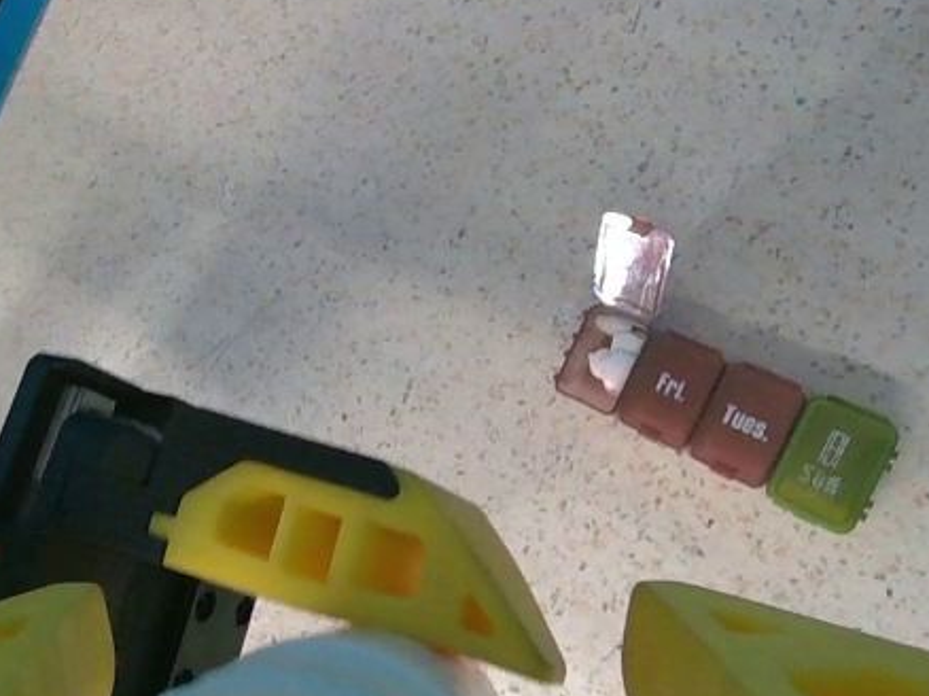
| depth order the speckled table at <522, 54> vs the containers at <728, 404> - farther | the speckled table |
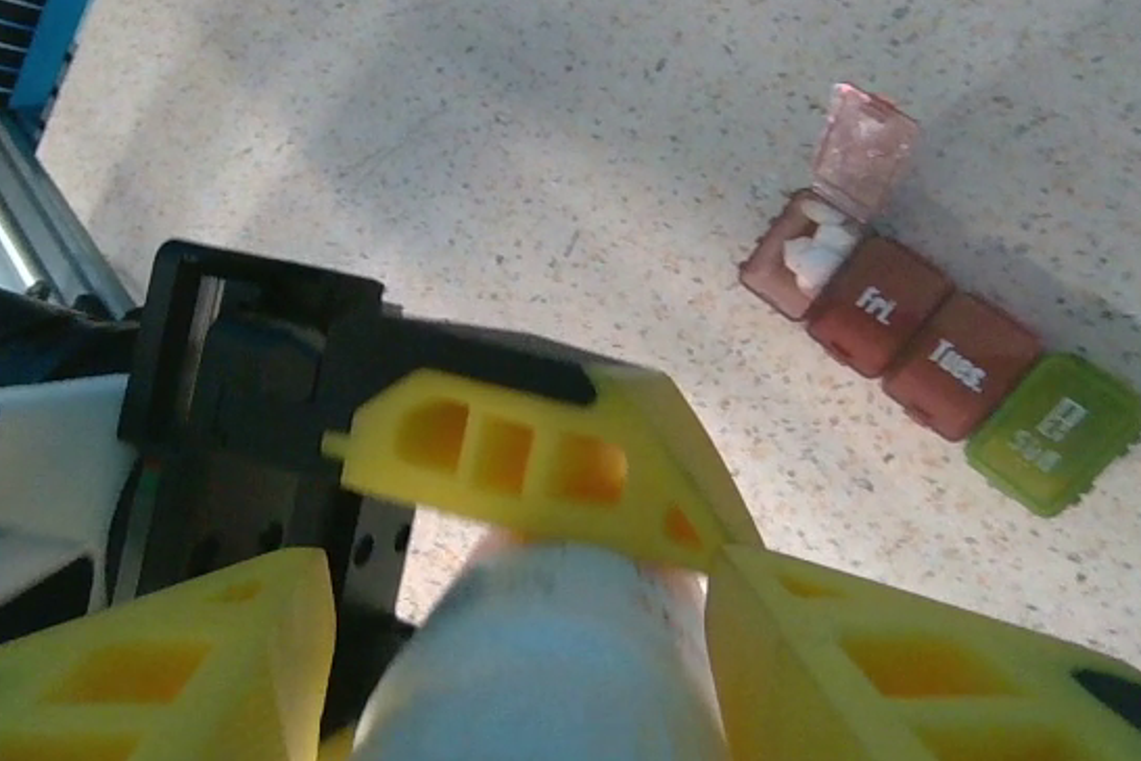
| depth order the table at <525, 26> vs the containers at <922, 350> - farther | the table |
